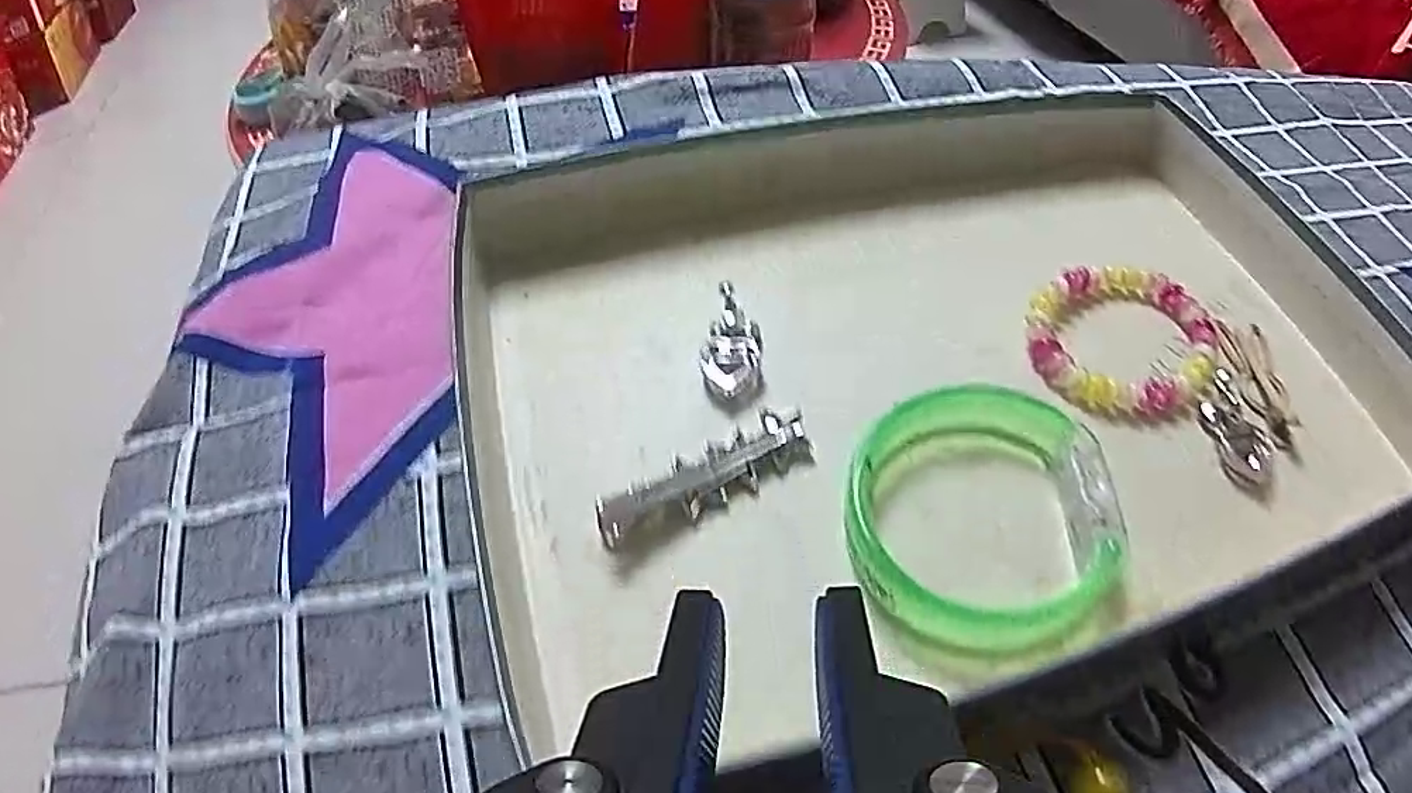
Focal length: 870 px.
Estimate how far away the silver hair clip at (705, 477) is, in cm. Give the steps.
True span ≈ 6.3 cm
Opposite edges: (599, 531), (803, 429)
Span in pixels = √((803 − 599)² + (531 − 429)²) = 228 px
Depth = focal length × true span ÷ span in pixels = 870 × 6.3 ÷ 228 = 24.0 cm
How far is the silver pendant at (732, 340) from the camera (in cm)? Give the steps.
True span ≈ 3.9 cm
Opposite edges: (732, 288), (732, 411)
Span in pixels = 411 − 288 = 123 px
Depth = focal length × true span ÷ span in pixels = 870 × 3.9 ÷ 123 = 27.6 cm
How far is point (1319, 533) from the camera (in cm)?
22.3
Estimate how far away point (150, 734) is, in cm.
17.2
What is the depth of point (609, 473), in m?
0.237
